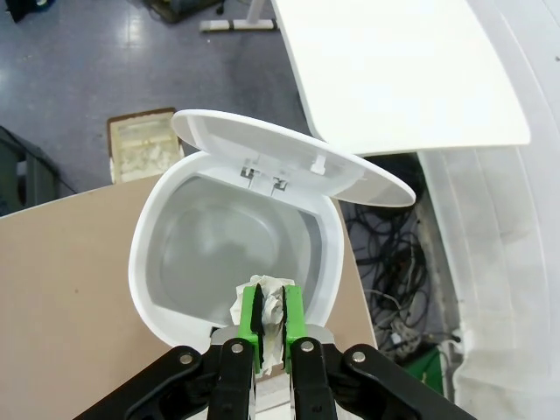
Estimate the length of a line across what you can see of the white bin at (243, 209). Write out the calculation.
Actual size ≈ 13.1 cm
Edges: (144, 208), (340, 274)
Size in the image = √((340 − 144)² + (274 − 208)²) = 207 px
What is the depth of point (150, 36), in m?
1.24
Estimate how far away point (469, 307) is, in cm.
130.6
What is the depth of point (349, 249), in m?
0.36
